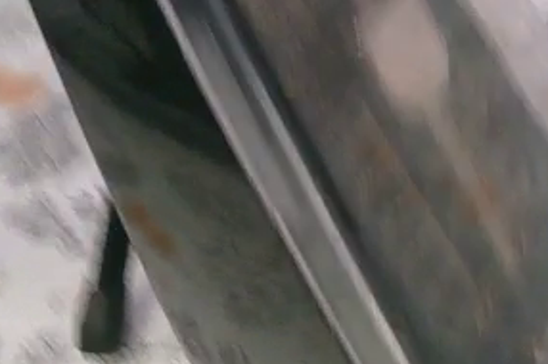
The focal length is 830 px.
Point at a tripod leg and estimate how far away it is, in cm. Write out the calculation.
Position in the image: (100, 340)
Opposite edges: (100, 354), (106, 227)
Span in the image = sqrt((106 - 100)^2 + (354 - 227)^2) = 127 px
Real span ≈ 4.5 cm
Distance = focal length * real span / span in the image = 830 * 4.5 / 127 = 29.4 cm
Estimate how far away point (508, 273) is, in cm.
15.5
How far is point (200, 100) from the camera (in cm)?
12.5
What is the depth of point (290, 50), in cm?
12.2
